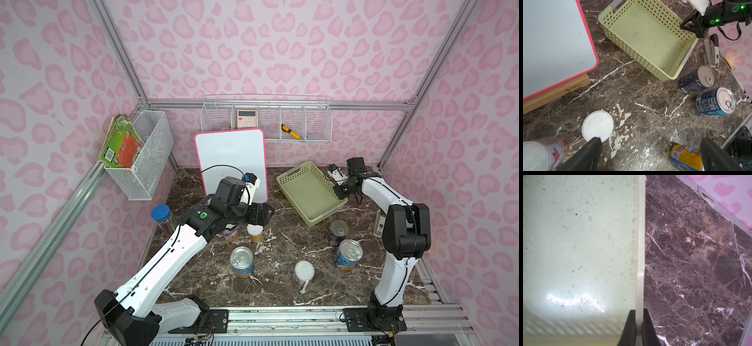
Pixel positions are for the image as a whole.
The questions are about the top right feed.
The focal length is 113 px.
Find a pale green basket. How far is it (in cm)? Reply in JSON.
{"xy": [646, 32], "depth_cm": 46.8}
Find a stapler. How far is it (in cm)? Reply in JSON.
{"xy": [711, 51], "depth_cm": 54.6}
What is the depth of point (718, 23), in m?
0.32
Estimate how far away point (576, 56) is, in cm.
26.3
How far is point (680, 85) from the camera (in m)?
0.44
